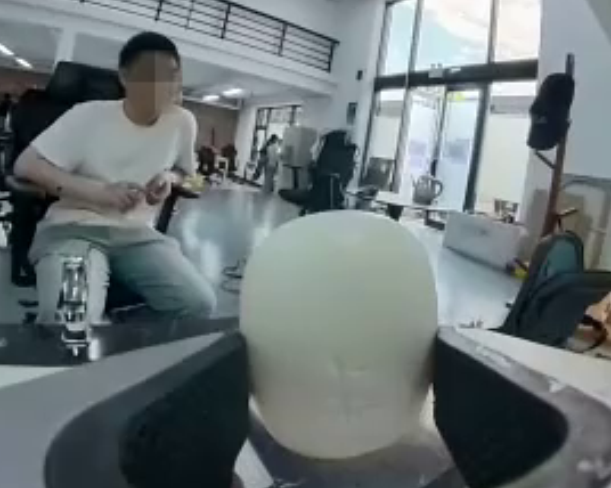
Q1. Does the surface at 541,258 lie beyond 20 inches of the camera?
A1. yes

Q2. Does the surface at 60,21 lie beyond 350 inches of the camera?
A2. no

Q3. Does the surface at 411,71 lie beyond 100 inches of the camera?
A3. yes

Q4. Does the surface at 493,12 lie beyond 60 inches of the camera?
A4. yes

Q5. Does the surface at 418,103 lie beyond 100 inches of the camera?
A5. yes

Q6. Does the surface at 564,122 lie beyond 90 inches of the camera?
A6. no

